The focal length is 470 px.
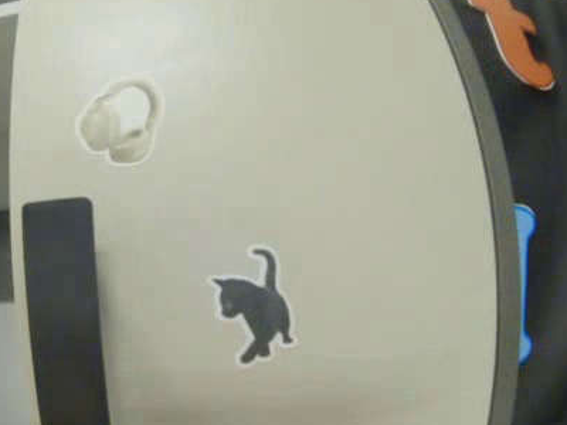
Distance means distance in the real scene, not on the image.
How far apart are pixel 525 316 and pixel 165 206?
65.9cm

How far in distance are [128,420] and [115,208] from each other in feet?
0.373

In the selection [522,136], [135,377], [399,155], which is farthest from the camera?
[522,136]

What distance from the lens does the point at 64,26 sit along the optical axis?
0.681ft

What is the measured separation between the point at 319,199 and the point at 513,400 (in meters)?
0.170

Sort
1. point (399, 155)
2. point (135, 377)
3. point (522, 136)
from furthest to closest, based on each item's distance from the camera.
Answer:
point (522, 136) → point (399, 155) → point (135, 377)

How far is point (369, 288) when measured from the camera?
0.214 m

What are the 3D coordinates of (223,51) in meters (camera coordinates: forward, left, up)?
(0.221, 0.026, 0.096)

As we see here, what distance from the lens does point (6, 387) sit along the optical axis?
403 millimetres

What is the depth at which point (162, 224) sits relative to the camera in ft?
0.655

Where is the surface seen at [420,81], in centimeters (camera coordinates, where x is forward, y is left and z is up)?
(24.0, -8.1, 8.6)

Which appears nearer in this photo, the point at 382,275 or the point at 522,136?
the point at 382,275

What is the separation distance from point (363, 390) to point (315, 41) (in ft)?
0.673

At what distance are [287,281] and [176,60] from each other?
13.6cm

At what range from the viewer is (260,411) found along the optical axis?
19.4 cm

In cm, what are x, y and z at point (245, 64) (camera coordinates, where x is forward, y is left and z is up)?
(22.2, 1.5, 8.7)

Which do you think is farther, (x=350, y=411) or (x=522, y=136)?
(x=522, y=136)

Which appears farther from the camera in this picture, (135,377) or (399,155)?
(399,155)

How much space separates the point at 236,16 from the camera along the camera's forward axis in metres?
0.227

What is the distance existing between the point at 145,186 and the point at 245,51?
3.83 inches

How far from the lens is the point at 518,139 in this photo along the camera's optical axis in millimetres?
684

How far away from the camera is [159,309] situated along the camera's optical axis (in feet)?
0.632

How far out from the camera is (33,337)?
147 millimetres
